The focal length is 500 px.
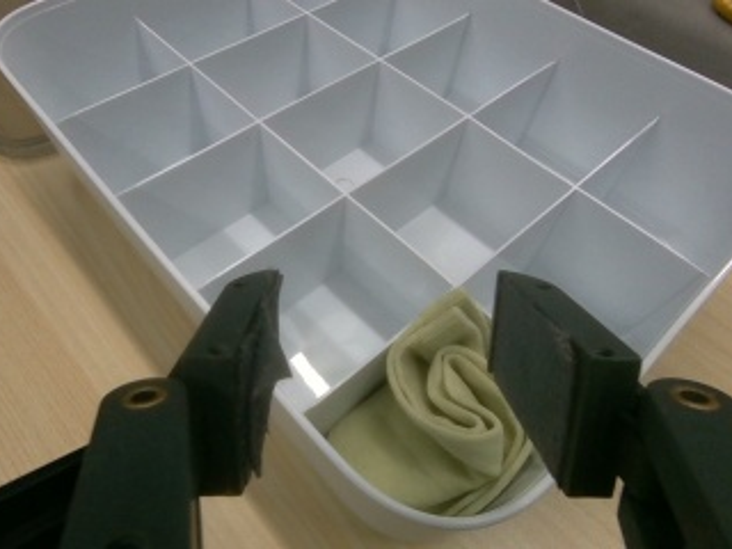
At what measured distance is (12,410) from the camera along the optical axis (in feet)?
0.671

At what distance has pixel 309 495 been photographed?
19.6cm

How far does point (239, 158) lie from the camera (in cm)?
23.7

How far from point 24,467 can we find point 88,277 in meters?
0.092

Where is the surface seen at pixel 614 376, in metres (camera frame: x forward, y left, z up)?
(0.071, -0.035, -0.014)

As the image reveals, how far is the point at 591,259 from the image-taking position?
232mm

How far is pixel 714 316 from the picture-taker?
25.6 cm

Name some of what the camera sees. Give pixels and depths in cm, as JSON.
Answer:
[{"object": "rolled pale yellow-green cloth", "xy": [440, 412], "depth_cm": 16.8}]

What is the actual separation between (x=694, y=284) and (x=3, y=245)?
0.322 metres

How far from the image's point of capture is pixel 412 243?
0.265 meters

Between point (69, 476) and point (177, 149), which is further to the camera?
point (177, 149)

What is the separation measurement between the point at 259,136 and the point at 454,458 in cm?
16.5

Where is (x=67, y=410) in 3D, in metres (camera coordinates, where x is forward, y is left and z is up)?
(0.207, 0.129, -0.059)

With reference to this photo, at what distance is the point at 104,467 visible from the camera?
0.174 feet

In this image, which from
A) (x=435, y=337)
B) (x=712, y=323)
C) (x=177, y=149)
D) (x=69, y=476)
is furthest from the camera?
(x=177, y=149)

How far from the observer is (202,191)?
234mm

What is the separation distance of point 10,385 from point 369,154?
0.219 metres

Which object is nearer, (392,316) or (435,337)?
(435,337)
